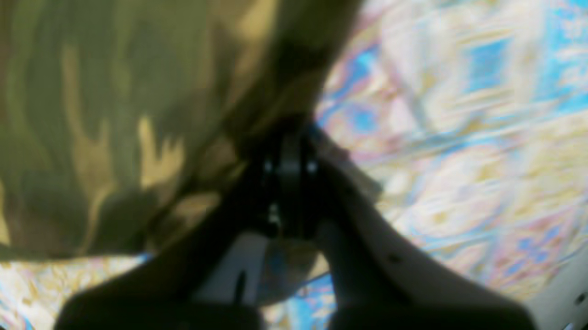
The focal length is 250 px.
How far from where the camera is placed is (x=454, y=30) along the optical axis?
124 millimetres

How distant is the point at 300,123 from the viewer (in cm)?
13.1

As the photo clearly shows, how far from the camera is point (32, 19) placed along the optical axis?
93mm

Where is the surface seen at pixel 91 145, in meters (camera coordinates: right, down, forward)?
(-0.096, -0.010, 0.119)

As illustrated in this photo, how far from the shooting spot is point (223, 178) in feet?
0.457

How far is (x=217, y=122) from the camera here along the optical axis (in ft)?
0.407

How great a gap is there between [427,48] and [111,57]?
5.68 inches

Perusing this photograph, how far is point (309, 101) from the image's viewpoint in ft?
0.416

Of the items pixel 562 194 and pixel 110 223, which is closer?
pixel 110 223

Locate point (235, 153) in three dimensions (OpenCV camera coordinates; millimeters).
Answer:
(-31, -6, 134)

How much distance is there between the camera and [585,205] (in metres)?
0.203

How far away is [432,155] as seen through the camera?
15.5 centimetres

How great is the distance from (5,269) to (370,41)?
234mm

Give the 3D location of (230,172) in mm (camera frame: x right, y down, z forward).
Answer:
(-35, 4, 138)

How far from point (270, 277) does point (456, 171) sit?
0.478ft

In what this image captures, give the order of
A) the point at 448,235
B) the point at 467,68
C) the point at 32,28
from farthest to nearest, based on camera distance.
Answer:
the point at 448,235, the point at 467,68, the point at 32,28

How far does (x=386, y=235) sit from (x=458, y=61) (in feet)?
0.383

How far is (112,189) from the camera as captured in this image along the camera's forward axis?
13.0cm

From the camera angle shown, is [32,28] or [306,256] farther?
[306,256]

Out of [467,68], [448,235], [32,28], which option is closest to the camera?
[32,28]

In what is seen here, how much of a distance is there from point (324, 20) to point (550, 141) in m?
0.173

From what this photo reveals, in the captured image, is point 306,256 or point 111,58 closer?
point 111,58
